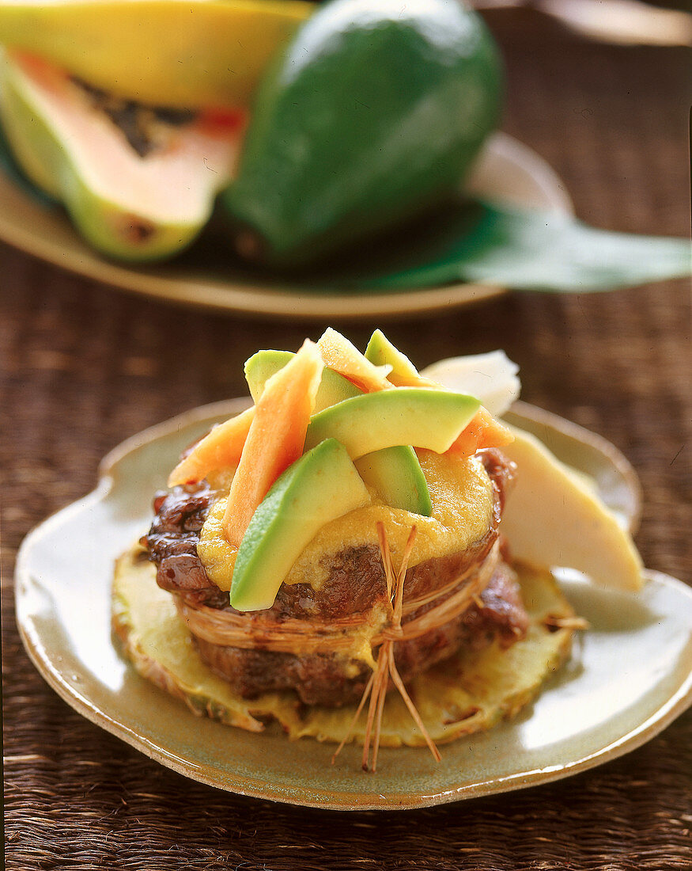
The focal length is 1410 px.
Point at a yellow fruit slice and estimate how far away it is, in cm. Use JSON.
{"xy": [432, 690], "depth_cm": 33.9}
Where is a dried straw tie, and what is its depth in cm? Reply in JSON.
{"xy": [387, 663], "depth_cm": 32.1}
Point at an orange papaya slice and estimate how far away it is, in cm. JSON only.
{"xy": [273, 437], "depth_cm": 30.0}
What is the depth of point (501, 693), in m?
0.336
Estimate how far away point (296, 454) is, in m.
0.303
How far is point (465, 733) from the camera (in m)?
0.327
